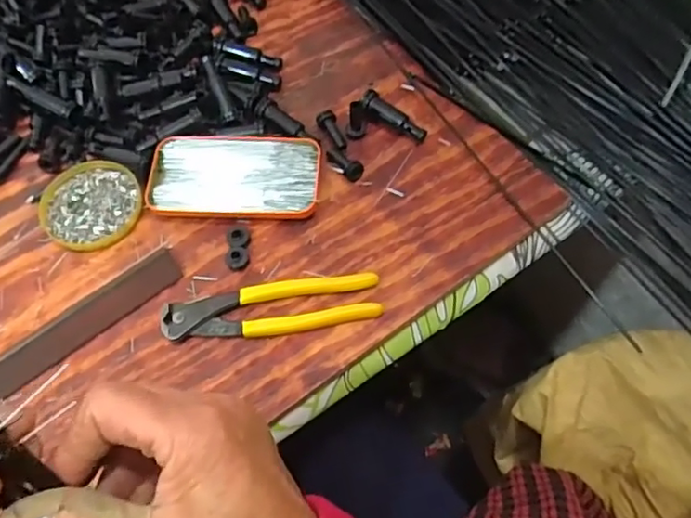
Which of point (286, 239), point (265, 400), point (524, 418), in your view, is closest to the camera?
point (265, 400)

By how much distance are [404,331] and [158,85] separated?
32.3 centimetres

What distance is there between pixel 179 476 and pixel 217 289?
10.12 inches

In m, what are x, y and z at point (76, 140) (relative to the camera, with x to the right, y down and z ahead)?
(-0.245, -0.108, 0.531)

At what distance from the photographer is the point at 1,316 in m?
0.466

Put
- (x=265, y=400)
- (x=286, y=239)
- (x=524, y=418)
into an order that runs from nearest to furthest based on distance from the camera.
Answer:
(x=265, y=400) → (x=286, y=239) → (x=524, y=418)

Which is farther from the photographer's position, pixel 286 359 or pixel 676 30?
pixel 676 30

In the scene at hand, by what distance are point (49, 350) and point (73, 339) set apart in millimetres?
18

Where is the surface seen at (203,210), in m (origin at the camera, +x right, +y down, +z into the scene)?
(-0.122, -0.042, 0.501)

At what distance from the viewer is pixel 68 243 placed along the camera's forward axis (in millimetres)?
489

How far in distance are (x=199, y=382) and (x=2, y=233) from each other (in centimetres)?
23.1

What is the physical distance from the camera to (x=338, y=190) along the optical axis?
0.509 meters

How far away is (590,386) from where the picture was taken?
63.6cm

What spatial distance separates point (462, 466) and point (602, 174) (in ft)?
2.535

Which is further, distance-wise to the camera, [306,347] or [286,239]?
[286,239]

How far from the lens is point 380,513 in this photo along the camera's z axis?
1.906 ft

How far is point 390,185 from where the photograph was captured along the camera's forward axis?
511 mm

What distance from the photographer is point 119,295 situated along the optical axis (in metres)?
0.470

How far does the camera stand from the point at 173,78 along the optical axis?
0.544 meters

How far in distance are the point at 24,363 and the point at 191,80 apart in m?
0.287

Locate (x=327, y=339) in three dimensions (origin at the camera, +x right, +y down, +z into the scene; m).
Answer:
(-0.014, 0.061, 0.444)

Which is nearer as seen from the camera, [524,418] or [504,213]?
[504,213]

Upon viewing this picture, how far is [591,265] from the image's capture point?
3.002ft
